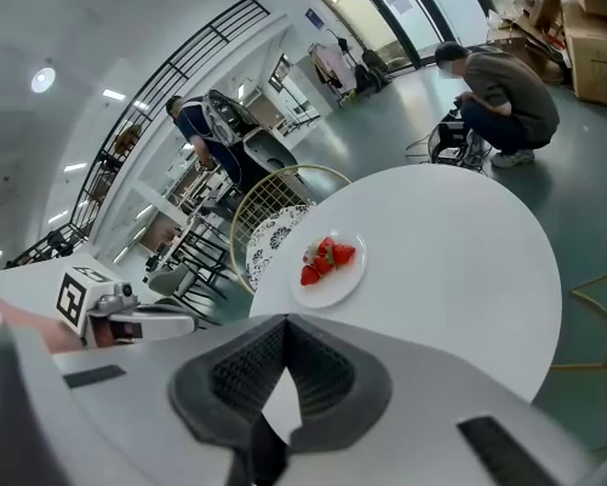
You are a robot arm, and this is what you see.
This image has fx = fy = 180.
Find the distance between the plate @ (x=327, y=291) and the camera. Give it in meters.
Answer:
0.284 m
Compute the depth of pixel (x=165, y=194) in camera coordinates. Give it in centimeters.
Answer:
379.8 cm
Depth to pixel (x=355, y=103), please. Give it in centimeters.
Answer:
322.6 cm
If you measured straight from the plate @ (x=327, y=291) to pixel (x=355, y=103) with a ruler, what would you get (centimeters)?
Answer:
436.1 cm
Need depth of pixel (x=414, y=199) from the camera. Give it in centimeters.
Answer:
27.1 cm
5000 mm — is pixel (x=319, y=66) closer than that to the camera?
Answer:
yes
